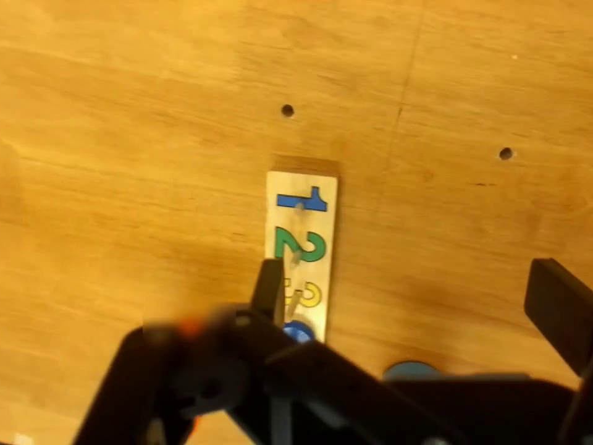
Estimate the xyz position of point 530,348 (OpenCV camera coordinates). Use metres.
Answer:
(0.195, 0.106, 0.365)

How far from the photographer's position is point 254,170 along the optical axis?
36.4 centimetres

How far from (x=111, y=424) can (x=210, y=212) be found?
308mm

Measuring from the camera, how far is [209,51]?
0.34 m

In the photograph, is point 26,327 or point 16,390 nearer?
point 26,327

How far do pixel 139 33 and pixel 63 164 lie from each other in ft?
0.44

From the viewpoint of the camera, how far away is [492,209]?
0.33 m

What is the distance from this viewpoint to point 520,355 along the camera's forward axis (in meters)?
0.37

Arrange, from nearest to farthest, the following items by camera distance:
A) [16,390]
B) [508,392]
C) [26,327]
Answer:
[508,392]
[26,327]
[16,390]

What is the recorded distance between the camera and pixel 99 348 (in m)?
0.47

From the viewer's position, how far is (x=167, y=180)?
38.3 cm

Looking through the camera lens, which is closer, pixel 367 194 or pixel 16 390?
pixel 367 194

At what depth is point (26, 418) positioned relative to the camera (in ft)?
1.76

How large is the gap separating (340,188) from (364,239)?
0.05 m

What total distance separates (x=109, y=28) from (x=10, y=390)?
0.41 m

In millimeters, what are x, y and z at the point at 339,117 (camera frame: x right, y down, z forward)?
(32, -77, 334)

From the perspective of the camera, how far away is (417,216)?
0.35 metres

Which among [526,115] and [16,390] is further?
[16,390]

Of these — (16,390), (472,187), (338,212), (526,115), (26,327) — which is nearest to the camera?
(526,115)

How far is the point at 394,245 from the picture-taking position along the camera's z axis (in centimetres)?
36.0

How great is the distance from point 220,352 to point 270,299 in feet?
0.08

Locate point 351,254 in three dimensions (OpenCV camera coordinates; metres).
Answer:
(0.045, 0.026, 0.371)

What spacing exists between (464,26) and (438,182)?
0.11 m
